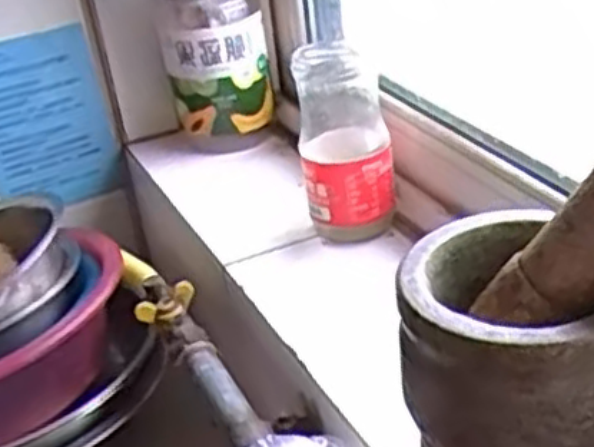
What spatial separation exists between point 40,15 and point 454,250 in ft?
1.623

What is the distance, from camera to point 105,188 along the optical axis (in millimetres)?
873

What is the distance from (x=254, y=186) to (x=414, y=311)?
0.451 meters

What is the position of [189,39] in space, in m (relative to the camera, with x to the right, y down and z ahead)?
(-0.082, -0.142, 0.739)

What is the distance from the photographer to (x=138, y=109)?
0.882 meters

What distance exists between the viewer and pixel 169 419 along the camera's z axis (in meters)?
0.652

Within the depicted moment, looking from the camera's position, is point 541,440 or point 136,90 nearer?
point 541,440

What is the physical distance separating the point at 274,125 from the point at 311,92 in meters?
0.207

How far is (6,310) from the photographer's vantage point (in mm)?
664

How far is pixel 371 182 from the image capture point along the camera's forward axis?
599 mm

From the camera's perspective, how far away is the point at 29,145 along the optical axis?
2.745 ft

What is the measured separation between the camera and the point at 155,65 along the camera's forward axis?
0.832 metres

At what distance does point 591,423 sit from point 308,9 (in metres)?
0.515

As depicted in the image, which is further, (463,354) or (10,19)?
(10,19)

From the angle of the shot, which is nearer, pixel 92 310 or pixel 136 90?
pixel 92 310

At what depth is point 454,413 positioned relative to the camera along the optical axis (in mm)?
366

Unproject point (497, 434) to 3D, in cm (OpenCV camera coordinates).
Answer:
(7.9, 8.3, 35.7)

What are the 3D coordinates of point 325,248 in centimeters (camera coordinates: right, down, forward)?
(2.0, 1.7, 64.2)

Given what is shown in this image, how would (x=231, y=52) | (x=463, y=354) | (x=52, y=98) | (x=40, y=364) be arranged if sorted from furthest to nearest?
(x=52, y=98)
(x=231, y=52)
(x=40, y=364)
(x=463, y=354)

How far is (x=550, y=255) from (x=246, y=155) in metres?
0.475

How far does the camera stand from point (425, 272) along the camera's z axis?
15.57 inches

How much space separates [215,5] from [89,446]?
35.2cm

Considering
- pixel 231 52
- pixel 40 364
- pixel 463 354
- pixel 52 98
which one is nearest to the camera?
pixel 463 354
